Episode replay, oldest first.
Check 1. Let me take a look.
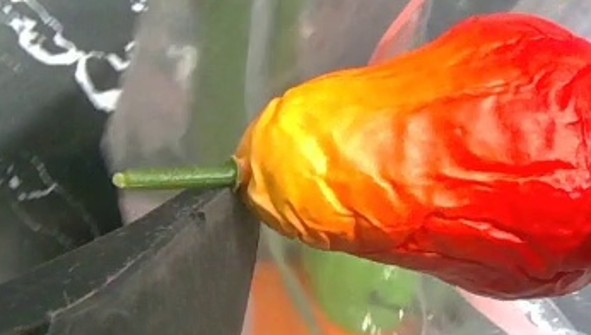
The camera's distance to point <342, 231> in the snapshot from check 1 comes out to 12 cm.
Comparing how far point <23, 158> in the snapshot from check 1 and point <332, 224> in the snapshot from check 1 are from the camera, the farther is point <23, 158> in the snapshot from check 1.
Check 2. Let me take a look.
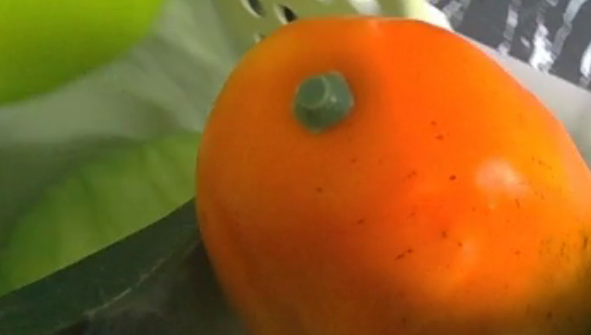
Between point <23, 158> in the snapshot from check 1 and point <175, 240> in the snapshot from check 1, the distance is 30 cm.
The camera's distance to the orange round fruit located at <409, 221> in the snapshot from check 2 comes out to 9 cm.
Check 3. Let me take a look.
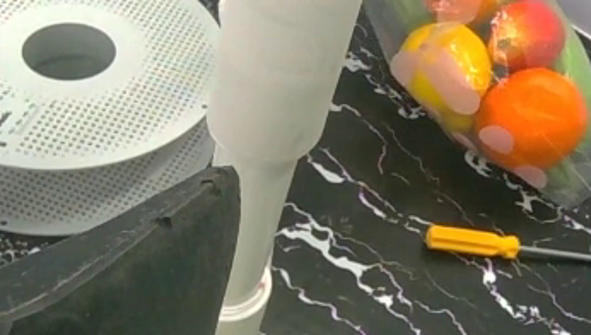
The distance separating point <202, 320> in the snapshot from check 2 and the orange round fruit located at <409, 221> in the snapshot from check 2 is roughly 3 cm.
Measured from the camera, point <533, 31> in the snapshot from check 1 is 13 cm away.
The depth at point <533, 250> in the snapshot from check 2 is 10 cm.
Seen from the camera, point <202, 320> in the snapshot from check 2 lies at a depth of 11 cm.
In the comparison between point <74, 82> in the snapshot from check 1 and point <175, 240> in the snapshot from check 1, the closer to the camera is point <175, 240> in the snapshot from check 1.
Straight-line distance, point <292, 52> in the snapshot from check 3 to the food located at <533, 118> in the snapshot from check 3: 35 cm.
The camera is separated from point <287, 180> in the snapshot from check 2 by 10 cm.
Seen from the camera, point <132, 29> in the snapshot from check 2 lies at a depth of 14 cm.
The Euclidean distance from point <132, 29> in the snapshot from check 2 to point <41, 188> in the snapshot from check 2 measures 9 cm.
